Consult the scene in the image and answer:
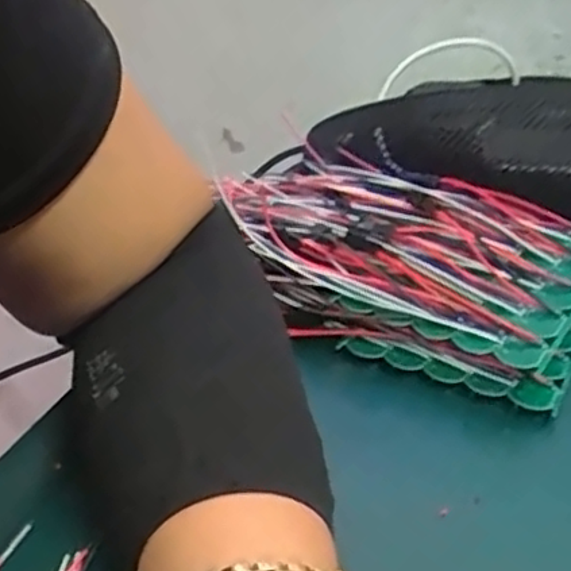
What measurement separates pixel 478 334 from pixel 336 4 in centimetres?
32.1

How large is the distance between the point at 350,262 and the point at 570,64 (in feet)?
0.800

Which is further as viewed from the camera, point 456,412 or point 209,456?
point 456,412

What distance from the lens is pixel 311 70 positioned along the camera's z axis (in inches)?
23.83

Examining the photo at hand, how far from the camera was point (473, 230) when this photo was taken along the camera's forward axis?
15.47 inches

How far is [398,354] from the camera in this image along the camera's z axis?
0.360 meters

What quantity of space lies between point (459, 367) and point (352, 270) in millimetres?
65

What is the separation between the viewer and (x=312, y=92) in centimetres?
60.9

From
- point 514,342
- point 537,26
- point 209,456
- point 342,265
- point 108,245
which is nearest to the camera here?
point 209,456

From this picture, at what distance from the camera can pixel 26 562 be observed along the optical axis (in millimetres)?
272

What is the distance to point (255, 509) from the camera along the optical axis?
217 millimetres

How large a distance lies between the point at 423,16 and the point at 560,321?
28.1 centimetres

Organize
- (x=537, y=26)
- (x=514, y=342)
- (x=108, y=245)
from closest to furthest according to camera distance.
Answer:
(x=108, y=245) → (x=514, y=342) → (x=537, y=26)

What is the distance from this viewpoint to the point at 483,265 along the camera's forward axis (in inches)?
14.57

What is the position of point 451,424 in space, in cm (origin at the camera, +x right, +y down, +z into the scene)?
(7.0, 5.9, 34.0)

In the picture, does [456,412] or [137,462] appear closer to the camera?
[137,462]

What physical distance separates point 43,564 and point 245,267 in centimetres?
13.2

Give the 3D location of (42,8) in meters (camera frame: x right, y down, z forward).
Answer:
(-0.070, -0.080, 0.232)

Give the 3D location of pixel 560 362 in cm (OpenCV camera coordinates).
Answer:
(12.0, 3.4, 35.7)

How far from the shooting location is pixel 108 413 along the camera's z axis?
25.9 cm

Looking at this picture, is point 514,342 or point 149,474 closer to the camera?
point 149,474

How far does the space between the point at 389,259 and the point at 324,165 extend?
0.114m

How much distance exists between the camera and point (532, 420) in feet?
1.102
